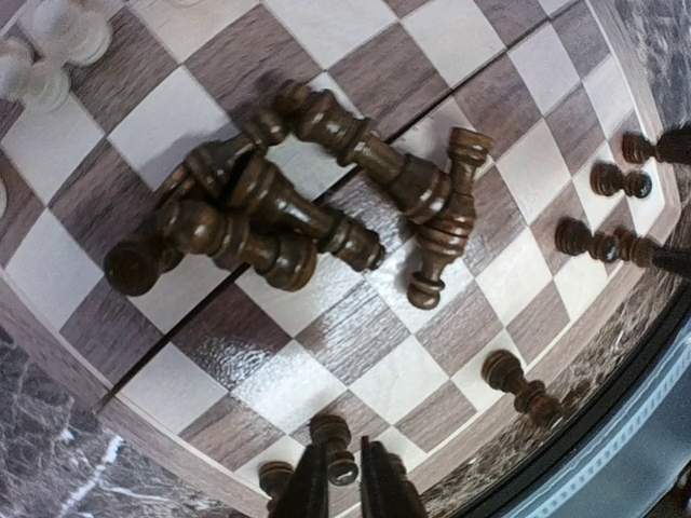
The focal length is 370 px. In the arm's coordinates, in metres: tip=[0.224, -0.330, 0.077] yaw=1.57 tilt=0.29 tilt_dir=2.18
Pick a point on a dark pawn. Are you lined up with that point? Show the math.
Dark pawn: at (574, 240)
Where the gripper would land: (319, 386)
Gap right in the picture ≈ 0.102 m
Gap up in the picture ≈ 0.050 m
Picture right, in the arm's axes = (cos(yaw), sin(yaw)) = (cos(1.57), sin(1.57)) = (0.001, 1.000)
Picture up, in the arm's axes = (-sin(yaw), cos(yaw)) = (-1.000, 0.001)
Move = gap right * picture right + gap up * picture up = 0.102 * (0.001, 1.000) + 0.050 * (-1.000, 0.001) = (-0.050, 0.102) m
Target = tip + move = (0.224, -0.330) + (-0.050, 0.102) = (0.174, -0.228) m
Length of the move = sqrt((-0.050)^2 + 0.102^2) = 0.114 m
Lined up (within 0.02 m)? 0.114 >= 0.02, so no
